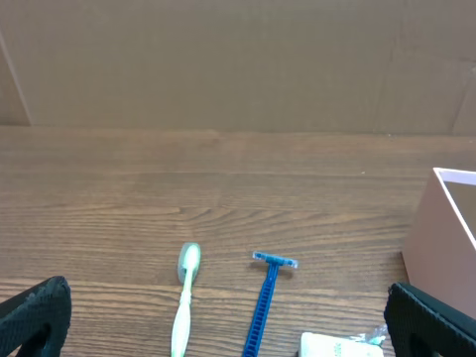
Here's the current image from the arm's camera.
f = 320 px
### I'm aiming for the blue razor: left or right from here?
right

### The toothbrush handle seen at (x=182, y=317) sideways from the fingers: how far?
left 0.038 meters

### What is the up/down distance the TCP must travel in the tool frame to align with the toothbrush handle seen at (x=182, y=317)?
down 0.141 meters

### how far forward must the claw go to be level with the blue razor
0.173 meters

### If we only count the gripper's forward direction, how far is the toothbrush handle seen at (x=182, y=317) from the fingertips?
0.112 meters

